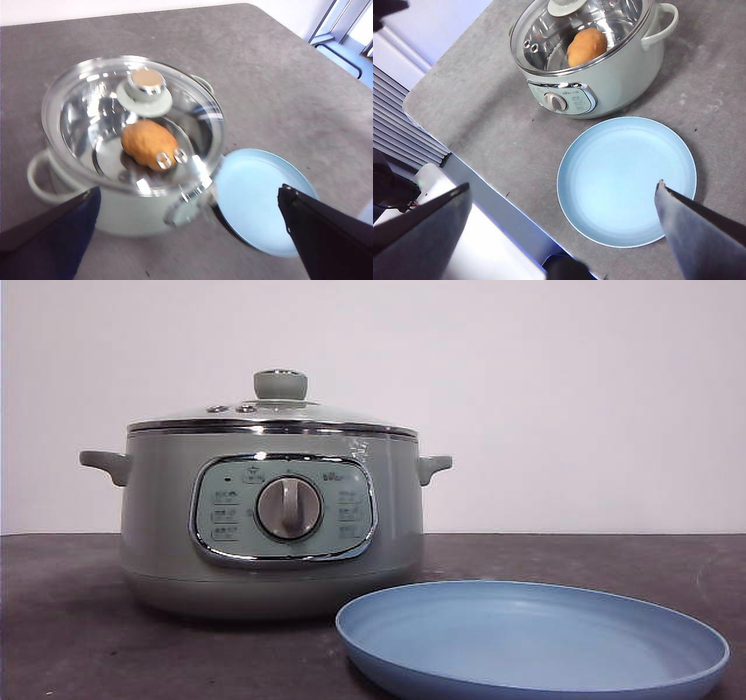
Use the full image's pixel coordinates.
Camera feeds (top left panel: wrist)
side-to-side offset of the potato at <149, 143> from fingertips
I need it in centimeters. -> 5.9cm to the left, roughly.
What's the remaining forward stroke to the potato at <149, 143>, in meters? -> 0.236m forward.
